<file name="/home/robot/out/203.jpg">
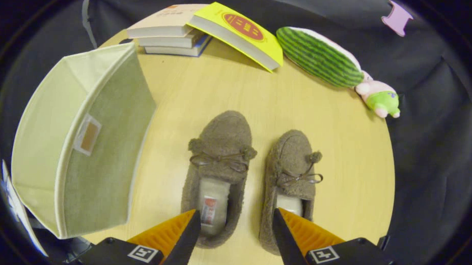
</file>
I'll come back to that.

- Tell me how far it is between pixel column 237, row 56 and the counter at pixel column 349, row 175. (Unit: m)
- 0.472 meters
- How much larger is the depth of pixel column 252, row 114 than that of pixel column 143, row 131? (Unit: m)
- 0.075 meters
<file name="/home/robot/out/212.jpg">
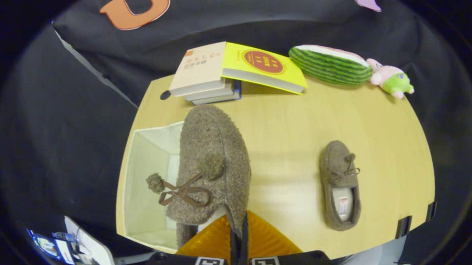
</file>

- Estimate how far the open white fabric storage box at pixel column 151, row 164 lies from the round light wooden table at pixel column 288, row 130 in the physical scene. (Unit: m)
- 0.386 meters
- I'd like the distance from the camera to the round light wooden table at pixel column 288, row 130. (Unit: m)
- 0.454 meters
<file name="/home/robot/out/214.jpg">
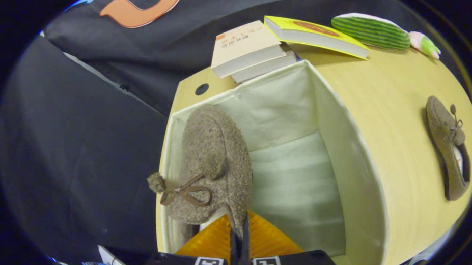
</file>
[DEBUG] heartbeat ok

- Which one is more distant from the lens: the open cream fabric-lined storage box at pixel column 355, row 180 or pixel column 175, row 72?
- pixel column 175, row 72
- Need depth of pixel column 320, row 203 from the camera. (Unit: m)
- 0.209 meters
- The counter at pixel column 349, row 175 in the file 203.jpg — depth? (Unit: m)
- 0.318 meters
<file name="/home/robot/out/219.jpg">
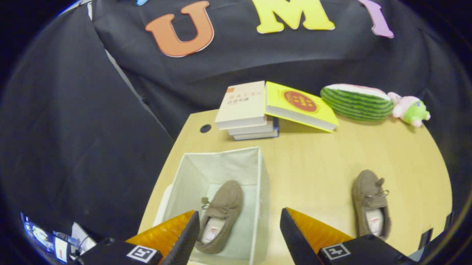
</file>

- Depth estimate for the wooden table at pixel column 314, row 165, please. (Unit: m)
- 0.452 meters
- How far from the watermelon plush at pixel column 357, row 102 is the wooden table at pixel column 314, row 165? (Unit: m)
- 0.315 meters
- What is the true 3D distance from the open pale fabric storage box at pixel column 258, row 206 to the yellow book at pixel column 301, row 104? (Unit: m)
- 0.438 meters
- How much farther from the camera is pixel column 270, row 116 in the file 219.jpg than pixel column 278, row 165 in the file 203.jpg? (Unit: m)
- 0.329 meters
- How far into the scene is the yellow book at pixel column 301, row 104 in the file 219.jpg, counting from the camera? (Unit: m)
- 0.546 meters
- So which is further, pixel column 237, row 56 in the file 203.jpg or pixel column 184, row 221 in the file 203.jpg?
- pixel column 237, row 56 in the file 203.jpg
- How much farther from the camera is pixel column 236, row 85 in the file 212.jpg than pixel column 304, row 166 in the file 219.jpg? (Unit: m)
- 0.073 meters
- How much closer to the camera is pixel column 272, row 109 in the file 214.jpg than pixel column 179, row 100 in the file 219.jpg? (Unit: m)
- 0.702 meters
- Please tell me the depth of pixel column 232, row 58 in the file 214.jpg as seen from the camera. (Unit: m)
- 0.344 meters
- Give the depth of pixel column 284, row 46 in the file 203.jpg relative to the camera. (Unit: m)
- 0.435 meters
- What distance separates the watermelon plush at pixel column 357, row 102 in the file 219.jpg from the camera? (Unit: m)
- 0.470 meters
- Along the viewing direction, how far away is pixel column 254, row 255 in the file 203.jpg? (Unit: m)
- 0.206 meters
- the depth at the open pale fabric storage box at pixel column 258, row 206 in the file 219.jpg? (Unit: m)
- 0.245 meters
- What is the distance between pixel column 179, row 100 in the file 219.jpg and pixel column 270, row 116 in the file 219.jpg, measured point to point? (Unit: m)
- 0.593 meters
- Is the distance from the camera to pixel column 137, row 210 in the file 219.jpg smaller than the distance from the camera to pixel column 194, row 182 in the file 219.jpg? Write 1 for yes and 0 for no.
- 0
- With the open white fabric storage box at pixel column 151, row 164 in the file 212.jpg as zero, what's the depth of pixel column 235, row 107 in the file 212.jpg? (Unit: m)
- 0.157 meters
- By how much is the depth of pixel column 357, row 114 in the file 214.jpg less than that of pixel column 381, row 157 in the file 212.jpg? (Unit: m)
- 0.073 meters
